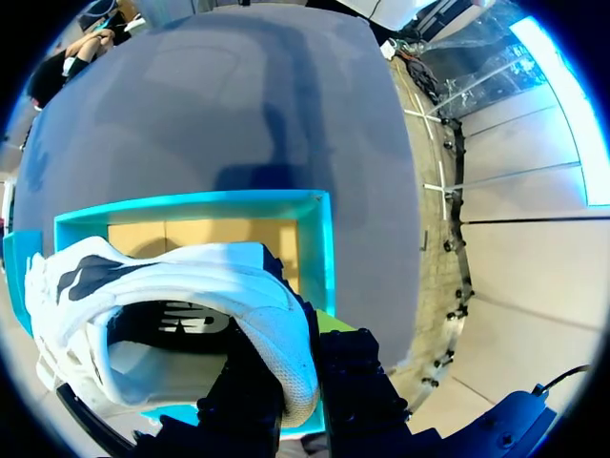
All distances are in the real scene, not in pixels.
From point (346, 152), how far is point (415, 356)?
5.623 feet

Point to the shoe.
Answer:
[191,285]

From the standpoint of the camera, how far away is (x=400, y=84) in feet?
4.039

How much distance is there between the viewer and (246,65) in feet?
0.939

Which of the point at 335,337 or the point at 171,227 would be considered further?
the point at 171,227

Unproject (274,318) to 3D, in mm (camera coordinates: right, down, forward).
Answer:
(-12, 34, 77)

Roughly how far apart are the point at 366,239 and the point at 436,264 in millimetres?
1308

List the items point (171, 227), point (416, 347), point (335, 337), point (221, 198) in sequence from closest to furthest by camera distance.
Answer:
point (335, 337) < point (221, 198) < point (171, 227) < point (416, 347)

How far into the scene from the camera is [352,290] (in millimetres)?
321

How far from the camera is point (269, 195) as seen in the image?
160mm

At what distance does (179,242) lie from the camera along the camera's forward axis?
0.876 feet

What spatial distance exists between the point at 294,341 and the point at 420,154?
1.593 m

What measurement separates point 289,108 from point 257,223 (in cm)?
20.7

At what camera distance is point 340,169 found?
0.317 metres

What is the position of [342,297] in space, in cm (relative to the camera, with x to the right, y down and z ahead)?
(6.5, 10.5, 31.8)

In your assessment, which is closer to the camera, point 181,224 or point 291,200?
point 291,200

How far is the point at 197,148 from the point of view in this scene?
276 millimetres

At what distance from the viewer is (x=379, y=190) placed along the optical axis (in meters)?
0.329
